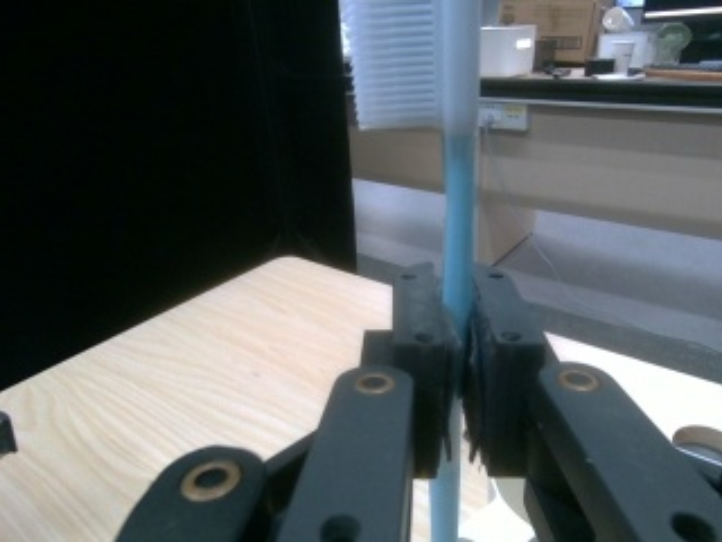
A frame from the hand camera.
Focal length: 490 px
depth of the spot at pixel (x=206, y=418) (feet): 1.4
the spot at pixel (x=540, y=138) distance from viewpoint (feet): 5.1
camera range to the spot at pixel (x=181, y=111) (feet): 4.0
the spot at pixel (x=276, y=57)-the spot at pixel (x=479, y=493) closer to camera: spot at pixel (x=479, y=493)
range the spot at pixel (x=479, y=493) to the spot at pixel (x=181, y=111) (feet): 3.8
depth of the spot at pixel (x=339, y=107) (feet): 4.6
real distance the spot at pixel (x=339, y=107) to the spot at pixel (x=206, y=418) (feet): 3.7
